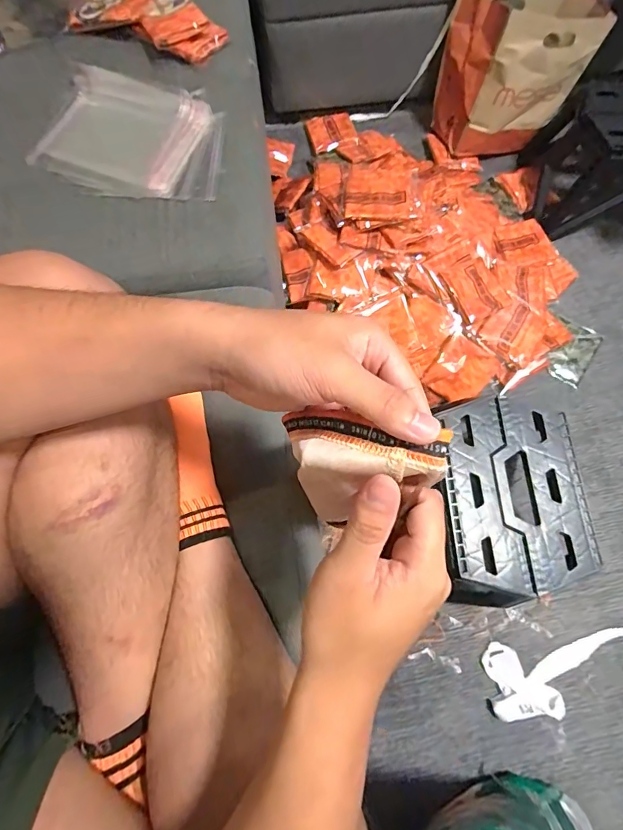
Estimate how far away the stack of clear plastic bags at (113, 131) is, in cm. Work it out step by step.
Opposite edges: (34, 147), (214, 198)
Real span ≈ 25.7 cm
Apparent span = sqrt((214 - 34)^2 + (198 - 147)^2) = 187 px
Focal length ≈ 420 px
Depth = focal length * real span / apparent span = 420 * 25.7 / 187 = 57.7 cm
